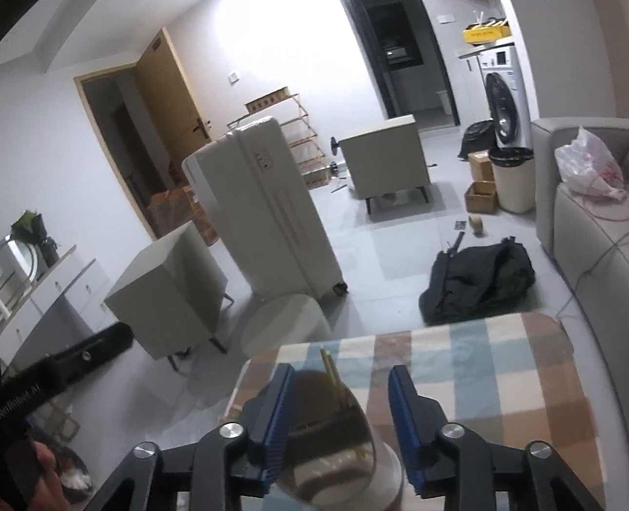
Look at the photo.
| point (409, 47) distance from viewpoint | 2.87 m |
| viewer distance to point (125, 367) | 1.41 m |
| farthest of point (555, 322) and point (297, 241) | point (297, 241) |
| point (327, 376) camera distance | 0.25 m |
